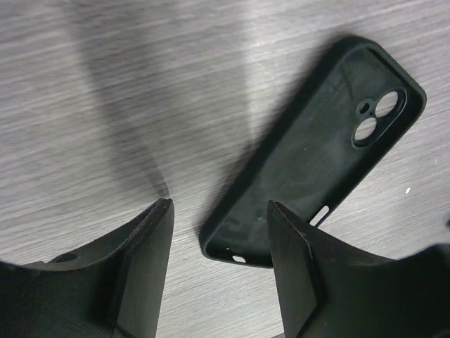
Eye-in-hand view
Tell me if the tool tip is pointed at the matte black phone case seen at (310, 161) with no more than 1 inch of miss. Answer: No
